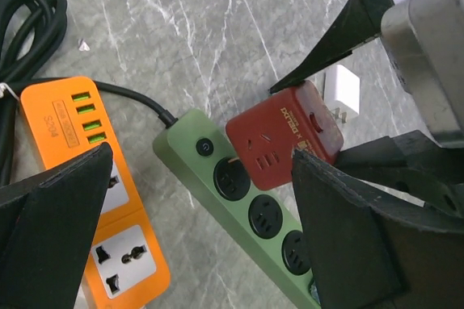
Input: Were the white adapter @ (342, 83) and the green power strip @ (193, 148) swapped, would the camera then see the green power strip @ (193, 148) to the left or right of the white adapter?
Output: right
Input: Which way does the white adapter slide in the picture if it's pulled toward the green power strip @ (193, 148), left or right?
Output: left
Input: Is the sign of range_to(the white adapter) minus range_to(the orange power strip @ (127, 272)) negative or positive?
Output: positive
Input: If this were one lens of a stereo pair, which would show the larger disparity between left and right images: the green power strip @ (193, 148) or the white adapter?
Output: the green power strip
